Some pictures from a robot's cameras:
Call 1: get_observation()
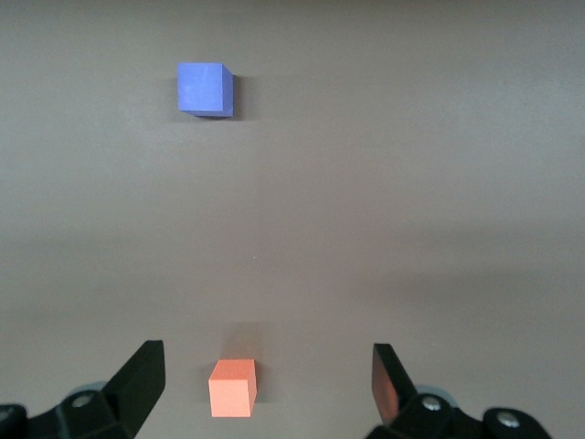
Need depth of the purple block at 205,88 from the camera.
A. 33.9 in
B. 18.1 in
B.
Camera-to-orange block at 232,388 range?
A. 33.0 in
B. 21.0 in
B.
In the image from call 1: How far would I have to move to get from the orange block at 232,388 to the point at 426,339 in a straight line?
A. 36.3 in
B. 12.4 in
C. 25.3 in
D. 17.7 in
B.
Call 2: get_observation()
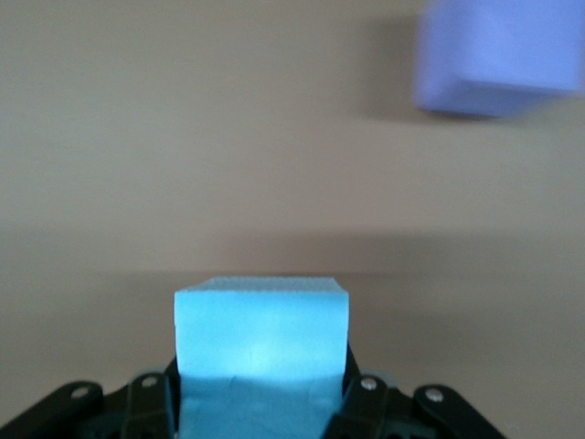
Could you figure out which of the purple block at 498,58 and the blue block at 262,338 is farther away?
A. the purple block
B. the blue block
A.
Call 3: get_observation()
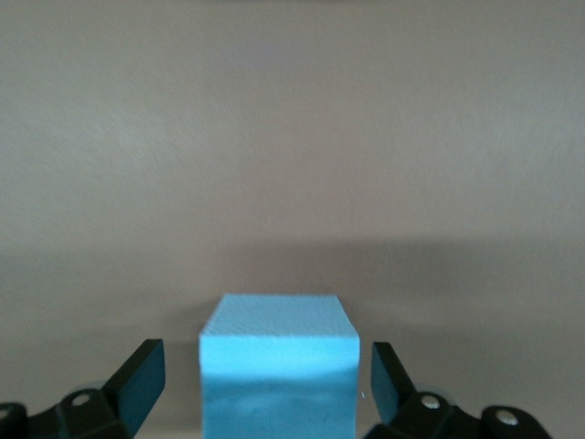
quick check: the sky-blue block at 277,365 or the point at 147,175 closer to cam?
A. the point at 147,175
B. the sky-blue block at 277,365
B.
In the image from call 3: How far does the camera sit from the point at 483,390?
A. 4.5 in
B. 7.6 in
B.
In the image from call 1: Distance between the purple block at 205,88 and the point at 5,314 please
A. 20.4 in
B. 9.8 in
A.
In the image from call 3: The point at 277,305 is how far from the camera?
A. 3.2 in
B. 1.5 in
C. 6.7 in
C.
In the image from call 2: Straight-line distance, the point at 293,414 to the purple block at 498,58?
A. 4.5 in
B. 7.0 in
B.
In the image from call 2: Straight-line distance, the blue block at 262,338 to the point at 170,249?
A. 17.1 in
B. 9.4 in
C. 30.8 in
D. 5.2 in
D.
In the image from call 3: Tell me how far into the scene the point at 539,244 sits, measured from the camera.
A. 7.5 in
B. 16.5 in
A.
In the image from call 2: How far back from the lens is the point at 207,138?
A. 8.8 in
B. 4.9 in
A.
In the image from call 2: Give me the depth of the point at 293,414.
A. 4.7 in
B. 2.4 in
A.
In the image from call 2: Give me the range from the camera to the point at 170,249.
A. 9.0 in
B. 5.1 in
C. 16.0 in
A.
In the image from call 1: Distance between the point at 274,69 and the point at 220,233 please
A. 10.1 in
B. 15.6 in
A.
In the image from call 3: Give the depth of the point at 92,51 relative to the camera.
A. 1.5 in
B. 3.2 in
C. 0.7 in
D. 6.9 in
D.
